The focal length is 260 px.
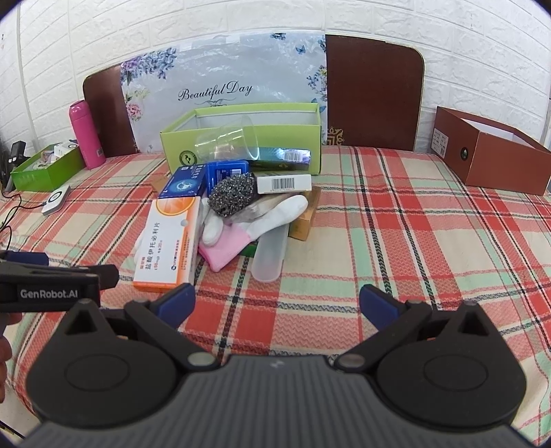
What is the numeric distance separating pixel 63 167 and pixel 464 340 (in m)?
0.783

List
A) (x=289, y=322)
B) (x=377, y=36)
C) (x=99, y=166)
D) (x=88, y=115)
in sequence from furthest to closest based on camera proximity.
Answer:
(x=99, y=166) → (x=88, y=115) → (x=377, y=36) → (x=289, y=322)

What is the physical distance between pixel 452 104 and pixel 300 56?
37.1 centimetres

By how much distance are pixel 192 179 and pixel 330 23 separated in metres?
0.413

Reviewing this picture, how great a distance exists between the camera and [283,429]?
0.036 meters

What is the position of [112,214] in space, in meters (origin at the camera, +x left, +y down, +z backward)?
(0.282, -0.017, -0.373)

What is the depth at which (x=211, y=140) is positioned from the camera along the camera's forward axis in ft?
1.079

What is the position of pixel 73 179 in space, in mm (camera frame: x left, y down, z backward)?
(543, -120, -518)

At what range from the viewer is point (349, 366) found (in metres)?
0.054

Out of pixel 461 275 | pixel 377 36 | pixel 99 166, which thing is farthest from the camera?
pixel 99 166

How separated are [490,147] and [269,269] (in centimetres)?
43.5

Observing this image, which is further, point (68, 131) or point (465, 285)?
point (68, 131)

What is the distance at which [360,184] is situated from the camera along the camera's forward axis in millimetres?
398

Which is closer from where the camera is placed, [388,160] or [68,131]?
[388,160]

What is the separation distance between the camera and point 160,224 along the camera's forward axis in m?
0.273

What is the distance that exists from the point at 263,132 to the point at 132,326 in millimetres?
355

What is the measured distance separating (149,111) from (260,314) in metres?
0.545

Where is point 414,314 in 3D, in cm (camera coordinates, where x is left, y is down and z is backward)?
(-4.8, 3.1, -7.5)

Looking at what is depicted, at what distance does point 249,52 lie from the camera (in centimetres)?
43.0

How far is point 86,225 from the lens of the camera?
35.2cm

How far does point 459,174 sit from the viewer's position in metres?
0.393

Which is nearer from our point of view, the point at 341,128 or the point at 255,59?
the point at 255,59

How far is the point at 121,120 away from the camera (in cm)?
54.2
